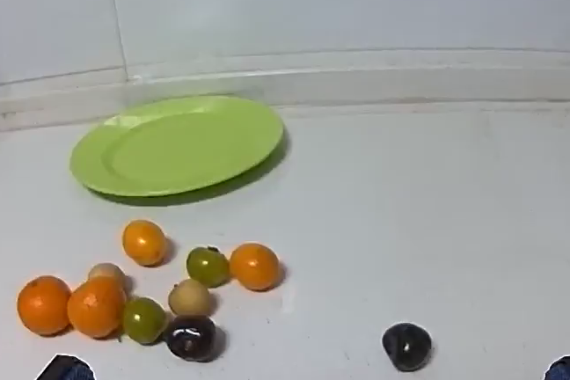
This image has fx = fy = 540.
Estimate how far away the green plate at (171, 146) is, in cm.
54.0
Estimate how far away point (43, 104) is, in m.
0.624
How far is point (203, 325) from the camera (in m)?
0.303
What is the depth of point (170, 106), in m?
0.605
